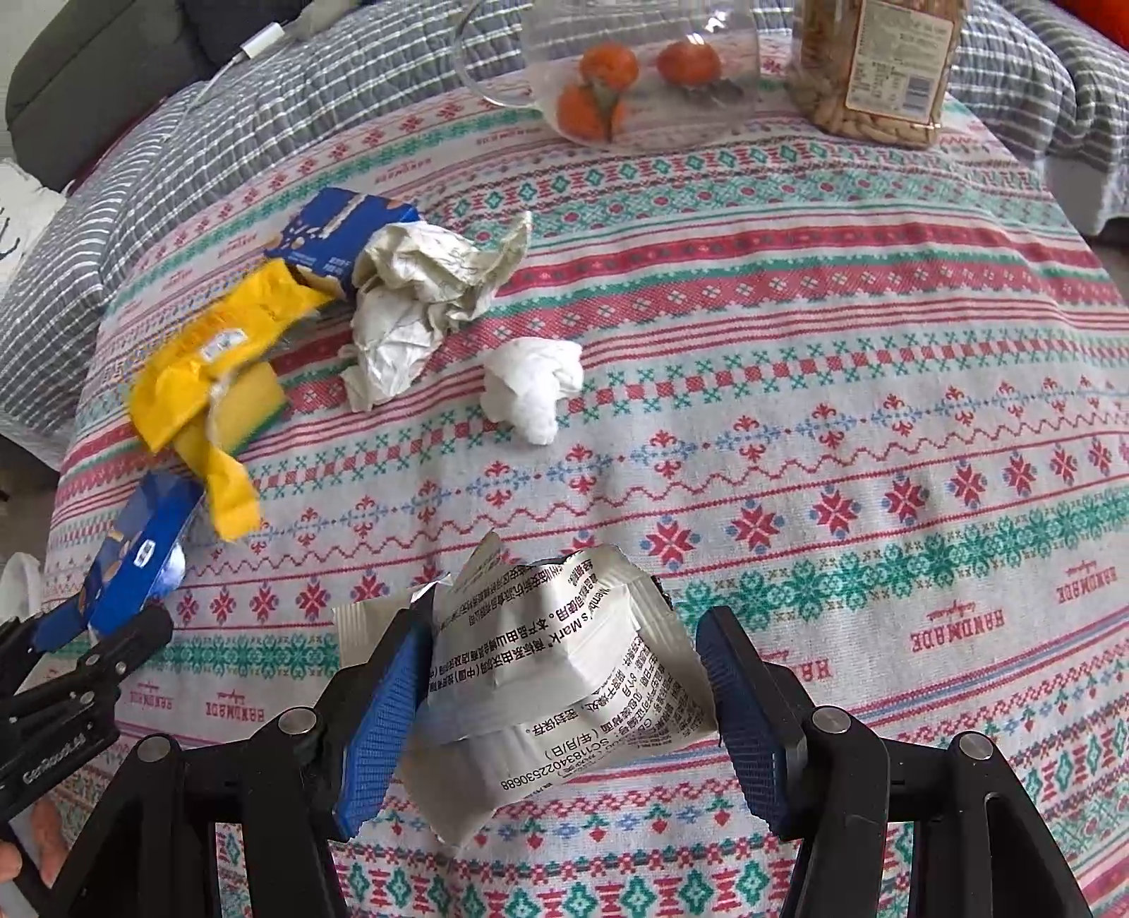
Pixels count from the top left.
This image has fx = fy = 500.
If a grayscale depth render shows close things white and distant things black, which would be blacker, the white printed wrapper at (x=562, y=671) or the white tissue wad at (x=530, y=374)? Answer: the white tissue wad
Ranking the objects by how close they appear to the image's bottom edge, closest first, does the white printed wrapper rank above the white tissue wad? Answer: yes
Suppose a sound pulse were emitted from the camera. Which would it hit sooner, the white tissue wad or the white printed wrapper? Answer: the white printed wrapper
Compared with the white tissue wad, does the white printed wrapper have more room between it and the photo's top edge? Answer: yes
